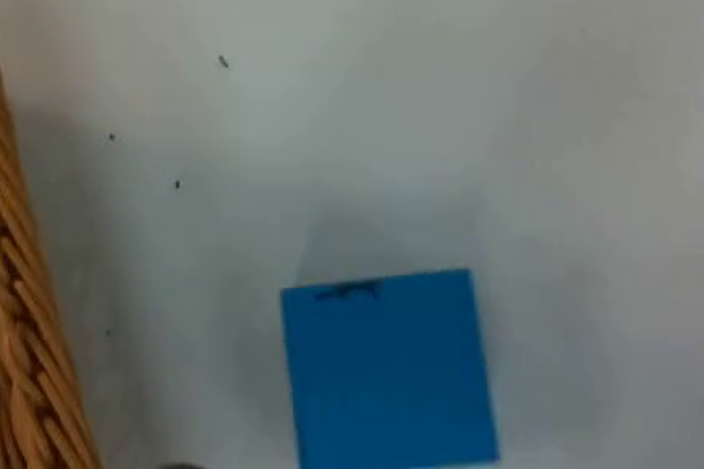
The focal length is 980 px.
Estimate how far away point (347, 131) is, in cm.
31.7
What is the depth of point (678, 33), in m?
0.31
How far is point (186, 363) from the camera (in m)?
0.31
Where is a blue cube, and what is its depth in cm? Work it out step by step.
Position in the image: (385, 353)
Endpoints: (292, 385), (485, 364)
Span in the image = sqrt((485 - 292)^2 + (385 - 364)^2) = 194 px
Actual span ≈ 4.9 cm
Distance = focal length * actual span / span in the image = 980 * 4.9 / 194 = 24.8 cm
